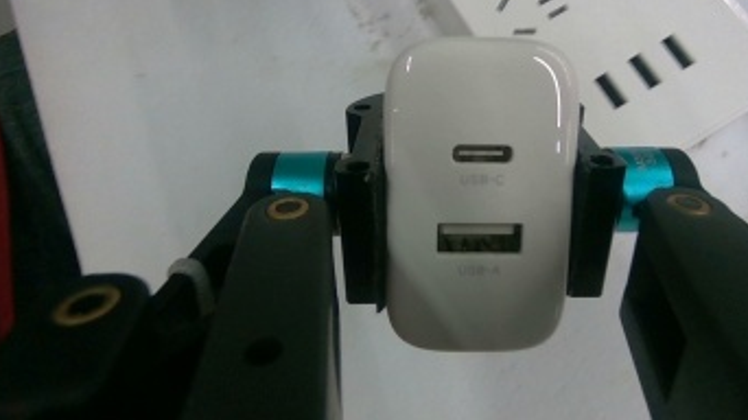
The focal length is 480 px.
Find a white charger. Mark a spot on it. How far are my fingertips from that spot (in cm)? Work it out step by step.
Where the fingertips would meet: at (459, 184), depth ~ 11.2 cm
White charger: at (482, 191), depth ~ 7.2 cm
Forward = object depth - fingertip depth = 7.2 - 11.2 = -4.0 cm
Right of the fingertips ~ 0.0 cm
Down from the fingertips ~ -0.1 cm
Distance = sqrt(forward**2 + right**2 + down**2) = sqrt((-4.0)**2 + 0.0**2 + (-0.1)**2) = 4.0 cm
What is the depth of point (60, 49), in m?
0.211
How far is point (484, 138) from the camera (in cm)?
7.1
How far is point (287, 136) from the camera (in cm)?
19.6
